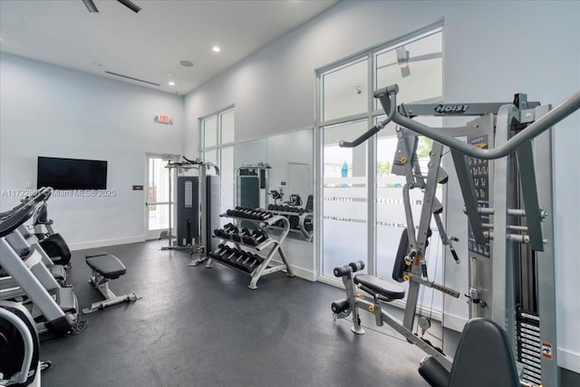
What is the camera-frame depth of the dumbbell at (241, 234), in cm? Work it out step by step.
Opposite edges: (232, 234), (249, 237)
Real size across the line of sight ≈ 28.4 cm
Size in pixels = √((249 − 232)² + (237 − 234)²) = 17 px
Focal length ≈ 280 px
Distance = focal length × real size ÷ size in pixels = 280 × 28.4 ÷ 17 = 467.8 cm
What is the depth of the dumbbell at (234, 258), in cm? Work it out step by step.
Opposite edges: (238, 248), (230, 265)
Real size across the line of sight ≈ 29.3 cm
Size in pixels = √((238 − 230)² + (265 − 248)²) = 19 px
Distance = focal length × real size ÷ size in pixels = 280 × 29.3 ÷ 19 = 431.8 cm
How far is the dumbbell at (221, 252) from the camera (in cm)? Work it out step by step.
Opposite edges: (229, 245), (215, 259)
Real size across the line of sight ≈ 31.9 cm
Size in pixels = √((229 − 215)² + (259 − 245)²) = 20 px
Distance = focal length × real size ÷ size in pixels = 280 × 31.9 ÷ 20 = 446.6 cm
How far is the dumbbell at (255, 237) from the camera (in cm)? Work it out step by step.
Opposite edges: (242, 240), (267, 235)
Real size across the line of sight ≈ 38.5 cm
Size in pixels = √((267 − 242)² + (240 − 235)²) = 25 px
Distance = focal length × real size ÷ size in pixels = 280 × 38.5 ÷ 25 = 431.2 cm
